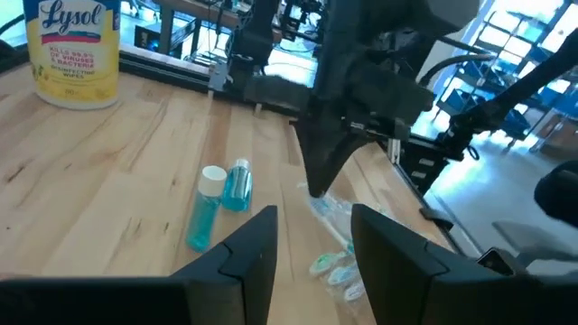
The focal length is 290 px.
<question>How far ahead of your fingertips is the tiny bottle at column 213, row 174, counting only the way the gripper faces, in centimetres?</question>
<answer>15</answer>
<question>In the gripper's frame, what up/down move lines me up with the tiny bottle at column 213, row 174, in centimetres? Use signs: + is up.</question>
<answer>-4</answer>
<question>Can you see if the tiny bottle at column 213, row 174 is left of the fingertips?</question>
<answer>Yes</answer>
